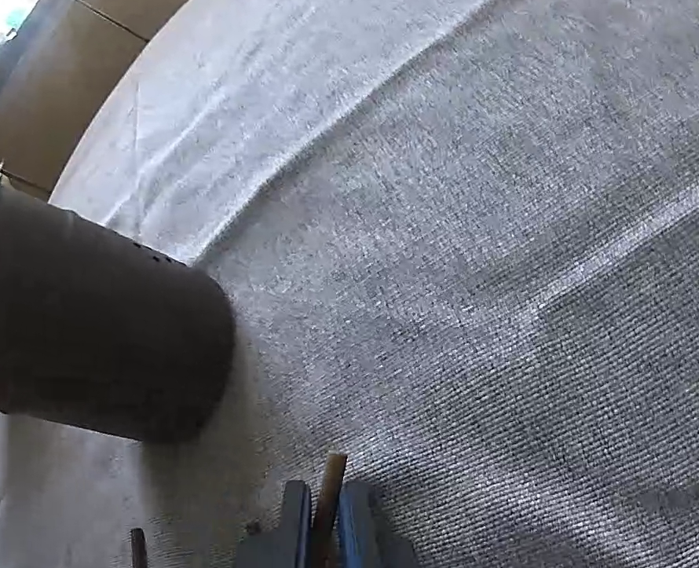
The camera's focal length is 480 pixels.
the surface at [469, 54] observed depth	15.5 cm
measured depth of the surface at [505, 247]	12.1 cm
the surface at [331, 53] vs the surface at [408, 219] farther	The surface at [331, 53]
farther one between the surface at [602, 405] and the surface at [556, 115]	The surface at [556, 115]
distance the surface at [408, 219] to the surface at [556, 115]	5.5 cm
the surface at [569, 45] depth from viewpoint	13.1 cm
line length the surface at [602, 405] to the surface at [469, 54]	12.5 cm
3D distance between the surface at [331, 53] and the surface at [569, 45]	11.4 cm
